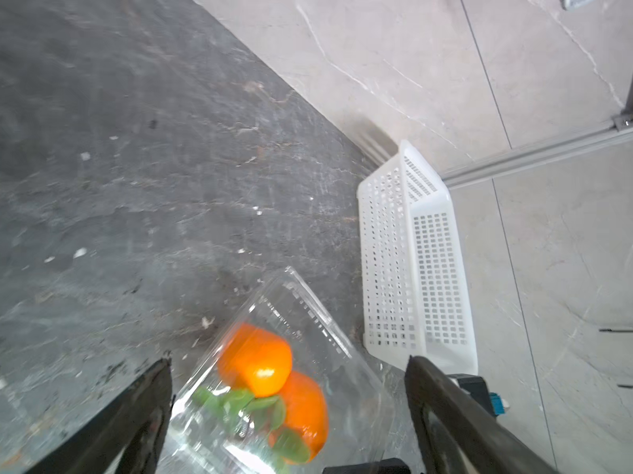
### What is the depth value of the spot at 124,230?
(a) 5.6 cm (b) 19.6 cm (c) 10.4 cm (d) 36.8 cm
(b) 19.6 cm

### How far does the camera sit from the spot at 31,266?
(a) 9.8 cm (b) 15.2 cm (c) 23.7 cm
(b) 15.2 cm

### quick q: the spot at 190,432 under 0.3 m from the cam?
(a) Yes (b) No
(a) Yes

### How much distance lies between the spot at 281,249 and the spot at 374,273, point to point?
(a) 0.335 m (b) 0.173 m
(b) 0.173 m

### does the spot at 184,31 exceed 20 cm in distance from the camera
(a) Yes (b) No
(a) Yes

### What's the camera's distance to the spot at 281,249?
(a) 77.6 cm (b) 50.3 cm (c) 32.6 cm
(c) 32.6 cm

